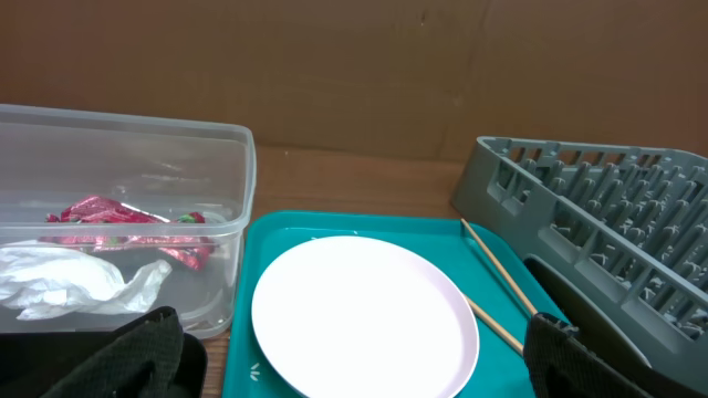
In this photo, of the spot at (238, 95) and the spot at (544, 375), the one closer to the camera is the spot at (544, 375).
In this photo, of the spot at (657, 378) and the spot at (322, 173), the one closer to the camera is the spot at (657, 378).
In this photo, of the spot at (583, 185) and the spot at (243, 281), the one closer to the camera is the spot at (243, 281).
The estimated distance from the spot at (322, 173) to the spot at (238, 95) is 17.7 cm.
Between the spot at (657, 378) and the spot at (243, 281), the distance is 29.2 cm.
In the real scene, the spot at (41, 161) and the spot at (544, 375) are separated by 43.6 cm, point to point.
The z-distance from the camera to the spot at (41, 161) is 34.0 cm.
